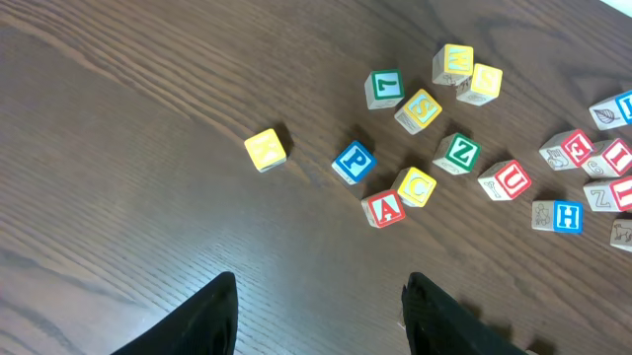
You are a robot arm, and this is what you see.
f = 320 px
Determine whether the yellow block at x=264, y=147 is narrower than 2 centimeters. No
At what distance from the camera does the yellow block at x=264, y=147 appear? 30.1 centimeters
